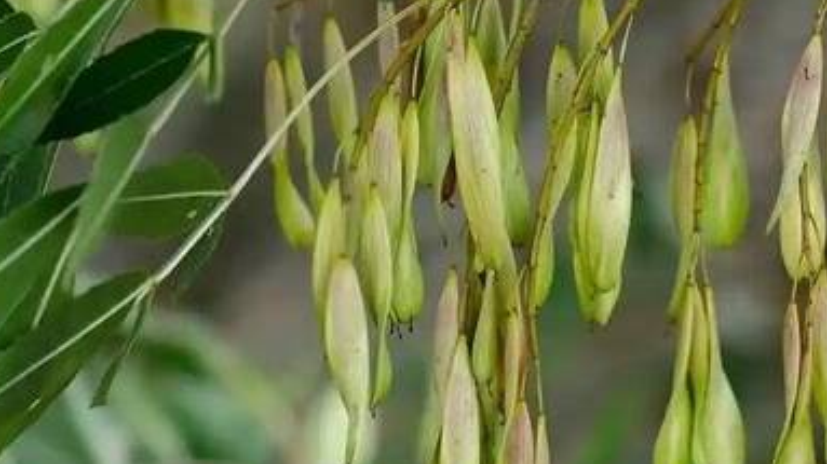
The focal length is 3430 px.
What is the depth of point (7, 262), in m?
0.481
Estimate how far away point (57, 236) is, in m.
0.487
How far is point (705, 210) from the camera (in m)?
0.554
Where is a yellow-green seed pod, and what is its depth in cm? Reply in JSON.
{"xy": [478, 158], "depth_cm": 51.3}
